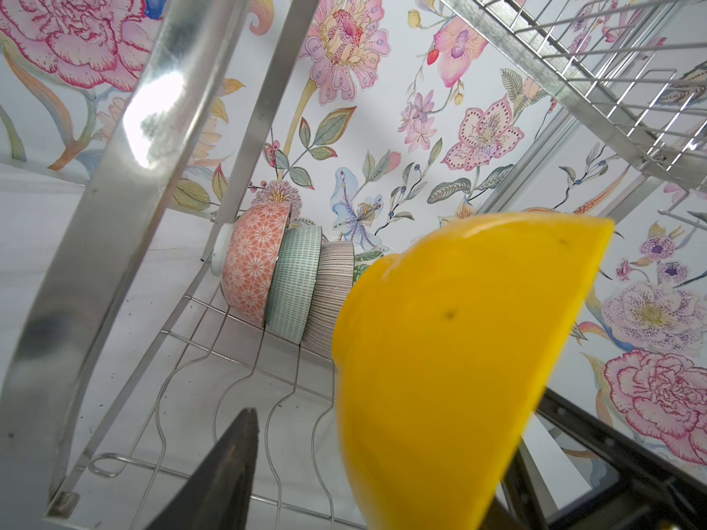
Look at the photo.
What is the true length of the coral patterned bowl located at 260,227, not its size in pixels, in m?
0.091
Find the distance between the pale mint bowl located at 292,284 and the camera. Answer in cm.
25.1
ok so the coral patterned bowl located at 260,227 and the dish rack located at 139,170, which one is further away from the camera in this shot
coral patterned bowl
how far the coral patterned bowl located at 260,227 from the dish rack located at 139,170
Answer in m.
0.155
